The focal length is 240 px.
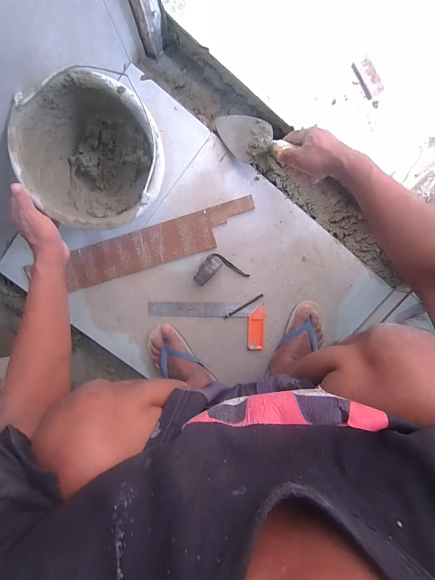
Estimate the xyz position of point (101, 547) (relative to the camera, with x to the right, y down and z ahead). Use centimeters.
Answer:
(-7.7, 17.1, 16.2)

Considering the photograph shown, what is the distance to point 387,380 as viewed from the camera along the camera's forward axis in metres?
0.232

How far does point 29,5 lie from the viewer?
0.337m

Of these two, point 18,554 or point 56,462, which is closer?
point 18,554

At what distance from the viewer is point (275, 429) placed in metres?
0.222

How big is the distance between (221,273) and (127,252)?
0.786ft

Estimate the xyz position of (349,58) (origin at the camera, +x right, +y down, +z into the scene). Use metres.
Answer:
(0.272, -0.476, 0.503)

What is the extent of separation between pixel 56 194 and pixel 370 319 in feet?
2.568

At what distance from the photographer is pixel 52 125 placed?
1.508ft

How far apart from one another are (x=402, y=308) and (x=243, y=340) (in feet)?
1.264

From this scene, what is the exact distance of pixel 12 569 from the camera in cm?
14.7

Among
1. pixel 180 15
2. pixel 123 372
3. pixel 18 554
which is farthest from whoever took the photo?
pixel 123 372

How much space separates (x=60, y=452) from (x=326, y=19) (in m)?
0.833

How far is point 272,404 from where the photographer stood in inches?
9.32

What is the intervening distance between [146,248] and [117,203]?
126 mm

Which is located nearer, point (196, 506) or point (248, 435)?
point (196, 506)

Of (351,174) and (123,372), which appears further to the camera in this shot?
(123,372)

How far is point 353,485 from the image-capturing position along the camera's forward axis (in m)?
0.188

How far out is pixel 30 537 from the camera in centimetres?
16.0

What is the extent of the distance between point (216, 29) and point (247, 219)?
37.9 cm

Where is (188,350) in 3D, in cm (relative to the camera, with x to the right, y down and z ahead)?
(-7.7, 16.1, 65.4)

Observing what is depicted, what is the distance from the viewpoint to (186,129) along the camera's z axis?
57.9cm

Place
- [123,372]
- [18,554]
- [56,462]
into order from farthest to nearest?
1. [123,372]
2. [56,462]
3. [18,554]
